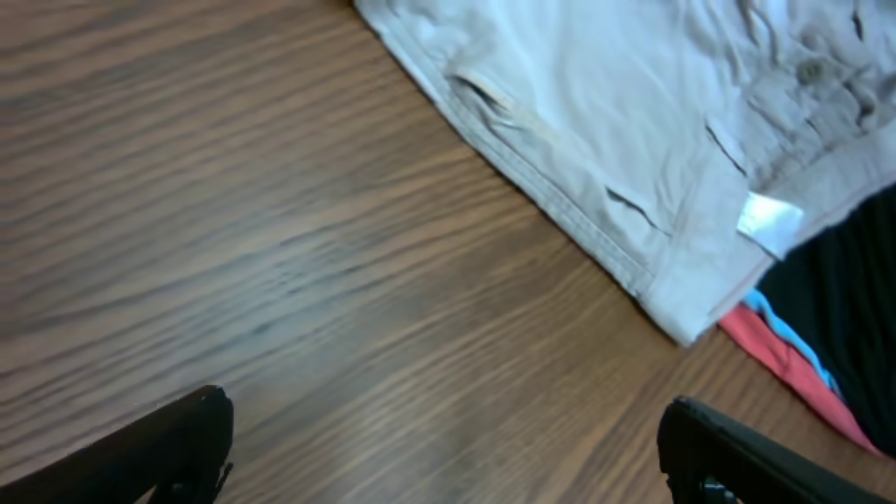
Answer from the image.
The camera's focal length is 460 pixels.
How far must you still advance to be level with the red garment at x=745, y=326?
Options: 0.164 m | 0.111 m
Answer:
0.164 m
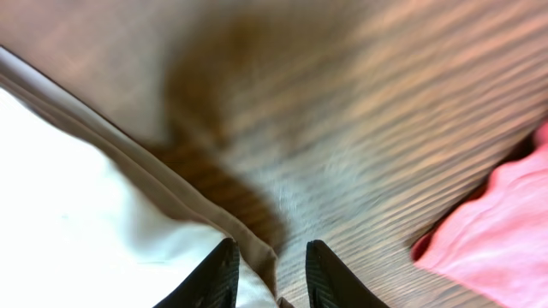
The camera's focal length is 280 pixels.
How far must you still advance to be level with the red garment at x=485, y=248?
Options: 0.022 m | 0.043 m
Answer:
0.043 m
